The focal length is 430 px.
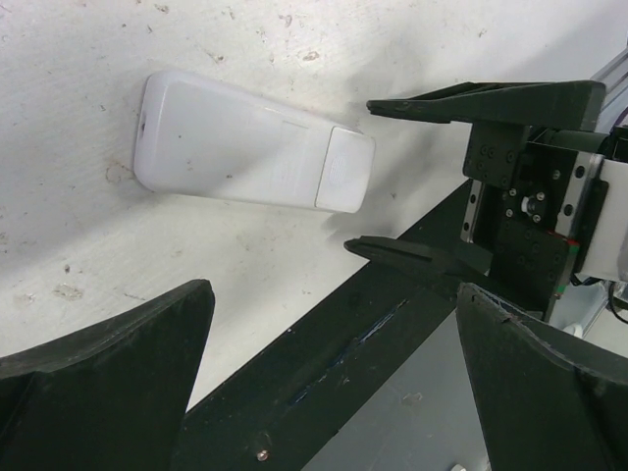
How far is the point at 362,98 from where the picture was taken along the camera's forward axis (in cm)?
27.6

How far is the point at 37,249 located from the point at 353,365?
0.803 feet

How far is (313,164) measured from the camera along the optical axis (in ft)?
0.802

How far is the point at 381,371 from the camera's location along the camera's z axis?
1.256ft

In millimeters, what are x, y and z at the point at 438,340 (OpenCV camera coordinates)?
(131, 111, 436)

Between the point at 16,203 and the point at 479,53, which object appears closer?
the point at 16,203

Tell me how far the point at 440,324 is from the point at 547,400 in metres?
0.368

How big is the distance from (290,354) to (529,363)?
0.774 ft

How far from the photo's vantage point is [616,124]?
23.14 inches

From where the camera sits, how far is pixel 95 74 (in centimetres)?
18.4

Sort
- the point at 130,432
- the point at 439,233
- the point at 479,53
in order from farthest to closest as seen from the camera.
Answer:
the point at 439,233 > the point at 479,53 > the point at 130,432

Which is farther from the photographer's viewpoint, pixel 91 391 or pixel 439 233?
pixel 439 233

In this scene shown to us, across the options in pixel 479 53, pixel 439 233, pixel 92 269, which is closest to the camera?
pixel 92 269

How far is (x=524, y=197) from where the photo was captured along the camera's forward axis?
24.3 cm

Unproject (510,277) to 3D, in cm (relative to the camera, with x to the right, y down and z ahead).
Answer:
(11.5, 2.4, 23.8)

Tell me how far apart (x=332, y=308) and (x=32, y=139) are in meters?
0.210

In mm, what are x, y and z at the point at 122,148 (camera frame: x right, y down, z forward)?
(-86, -39, 198)

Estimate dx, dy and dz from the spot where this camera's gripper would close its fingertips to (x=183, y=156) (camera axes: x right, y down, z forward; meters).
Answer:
(-0.066, -0.054, 0.048)

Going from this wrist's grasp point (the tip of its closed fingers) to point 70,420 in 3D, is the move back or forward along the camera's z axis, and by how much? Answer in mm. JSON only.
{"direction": "back", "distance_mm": 72}

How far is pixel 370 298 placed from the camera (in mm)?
343

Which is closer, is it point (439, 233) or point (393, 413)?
point (439, 233)

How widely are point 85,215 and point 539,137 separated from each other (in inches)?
9.56

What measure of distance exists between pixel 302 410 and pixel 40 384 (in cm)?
28.4

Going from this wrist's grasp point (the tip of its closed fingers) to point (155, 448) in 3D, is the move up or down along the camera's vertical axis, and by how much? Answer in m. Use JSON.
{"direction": "down", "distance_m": 0.035}

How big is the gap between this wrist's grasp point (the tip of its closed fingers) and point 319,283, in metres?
0.154

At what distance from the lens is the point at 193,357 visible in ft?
0.442

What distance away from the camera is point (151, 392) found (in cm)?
10.7
